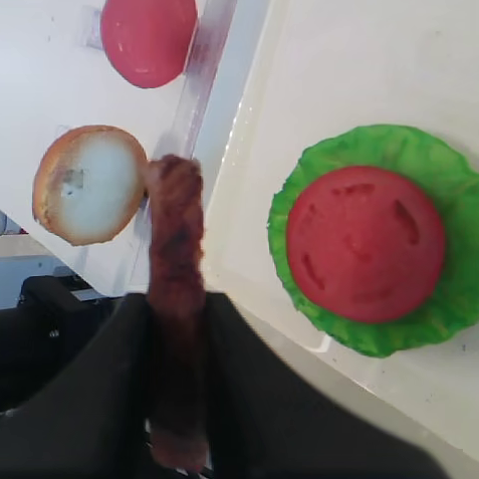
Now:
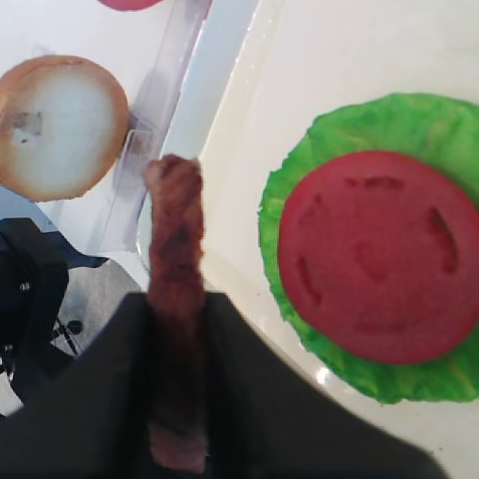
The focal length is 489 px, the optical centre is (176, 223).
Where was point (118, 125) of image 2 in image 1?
[140, 179]
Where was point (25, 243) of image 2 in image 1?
[51, 295]
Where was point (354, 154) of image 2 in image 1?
[336, 171]
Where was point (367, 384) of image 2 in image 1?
[367, 347]
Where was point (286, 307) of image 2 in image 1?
[298, 298]
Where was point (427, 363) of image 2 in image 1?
[410, 317]
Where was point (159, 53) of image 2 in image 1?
[170, 120]
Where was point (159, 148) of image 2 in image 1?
hidden
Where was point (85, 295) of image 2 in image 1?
hidden
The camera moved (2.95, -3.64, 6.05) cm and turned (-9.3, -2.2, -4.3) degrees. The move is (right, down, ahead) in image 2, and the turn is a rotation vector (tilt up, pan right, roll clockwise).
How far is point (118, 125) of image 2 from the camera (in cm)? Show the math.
Match in image 1: (140, 179)
Lens distortion: small
Without the rotation = (140, 179) rotated by (9.3, 2.2, 4.3) degrees = (165, 95)
Parallax in x = 165 - 118 = 47 px
Pixels from centre = 165 - 176 = -11 px
Depth = (focal length * move right - pixels from centre * move ahead) / parallax = (489 * 2.95 - (-11) * 6.05) / 47 = (1442.55 - (-66.55)) / 47 = 1509.1 / 47 = 32.1 cm
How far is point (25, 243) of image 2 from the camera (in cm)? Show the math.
Match in image 1: (51, 295)
Lens distortion: small
Without the rotation = (51, 295) rotated by (9.3, 2.2, 4.3) degrees = (70, 206)
Parallax in x = 70 - 25 = 45 px
Pixels from centre = 70 - 176 = -106 px
Depth = (focal length * move right - pixels from centre * move ahead) / parallax = (489 * 2.95 - (-106) * 6.05) / 45 = (1442.55 - (-641.3)) / 45 = 2083.85 / 45 = 46.3 cm
